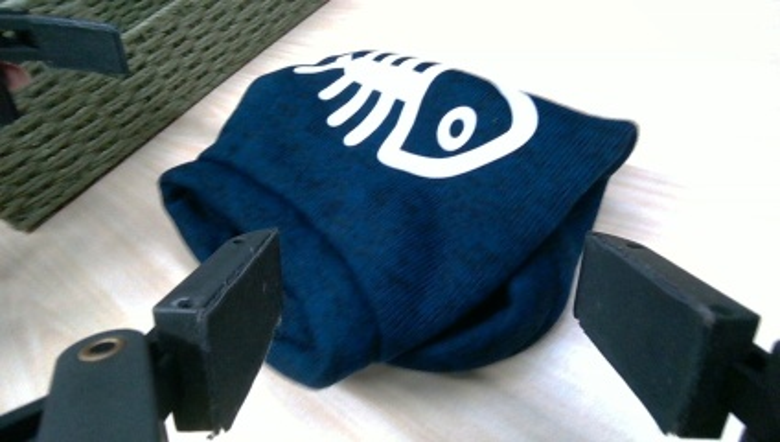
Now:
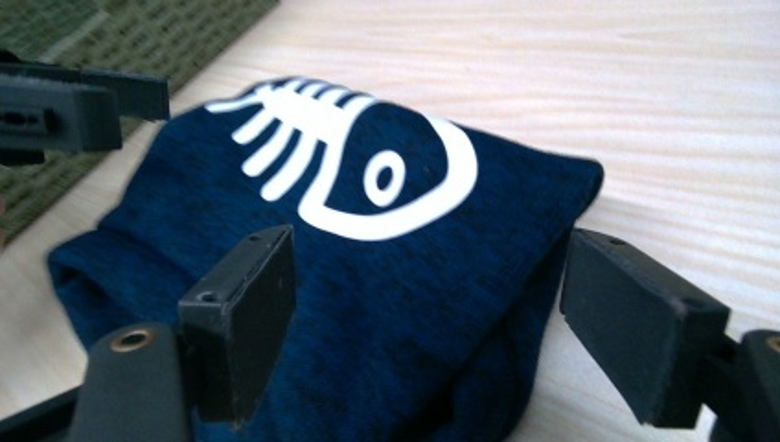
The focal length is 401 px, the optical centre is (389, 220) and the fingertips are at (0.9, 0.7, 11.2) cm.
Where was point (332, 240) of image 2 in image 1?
[407, 177]
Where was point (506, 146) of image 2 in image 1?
[561, 109]
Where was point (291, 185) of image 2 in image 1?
[371, 133]
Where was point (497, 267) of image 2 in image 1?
[552, 192]
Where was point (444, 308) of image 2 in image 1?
[506, 221]
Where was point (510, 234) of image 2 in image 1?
[563, 169]
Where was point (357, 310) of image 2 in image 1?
[432, 225]
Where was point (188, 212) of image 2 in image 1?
[281, 150]
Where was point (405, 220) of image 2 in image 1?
[474, 159]
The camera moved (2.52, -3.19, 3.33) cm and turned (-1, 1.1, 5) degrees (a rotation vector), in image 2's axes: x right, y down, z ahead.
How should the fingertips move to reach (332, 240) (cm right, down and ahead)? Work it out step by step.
In image 1: (407, 177)
Lens distortion: small
Corrected for the turn = (407, 177) rotated by (1, -1.1, -5) degrees = (395, 169)
Disparity in y = 169 - 240 = -71 px
Pixels from centre = 169 - 220 = -51 px
Depth = (focal length * move down - pixels from centre * move ahead) / disparity = (401 * (-3.19) - (-51) * 3.33) / (-71) = (-1279.19 - (-169.83)) / (-71) = -1109.36 / (-71) = 15.6 cm
Right of the camera = (x - centre x) * depth / focal length = (332 - 389) * 15.6 / 401 = -2.2 cm
Down from the camera = (y - centre y) * depth / focal length = (240 - 220) * 15.6 / 401 = 0.8 cm
Offset = (right, down, depth) - fingertips = (-2.2, 0.8, 15.6) - (0.9, 0.7, 11.2) = (-3.1, 0.1, 4.4) cm
Between the fingers? no
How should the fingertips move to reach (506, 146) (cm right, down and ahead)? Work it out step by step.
In image 1: (561, 109)
Lens distortion: small
Corrected for the turn = (561, 109) rotated by (1, -1.1, -5) degrees = (542, 88)
Disparity in y = 88 - 146 = -58 px
Pixels from centre = 88 - 220 = -132 px
Depth = (focal length * move down - pixels from centre * move ahead) / disparity = (401 * (-3.19) - (-132) * 3.33) / (-58) = (-1279.19 - (-439.56)) / (-58) = -839.63 / (-58) = 14.5 cm
Right of the camera = (x - centre x) * depth / focal length = (506 - 389) * 14.5 / 401 = 4.2 cm
Down from the camera = (y - centre y) * depth / focal length = (146 - 220) * 14.5 / 401 = -2.7 cm
Offset = (right, down, depth) - fingertips = (4.2, -2.7, 14.5) - (0.9, 0.7, 11.2) = (3.3, -3.4, 3.3) cm
Between the fingers? no
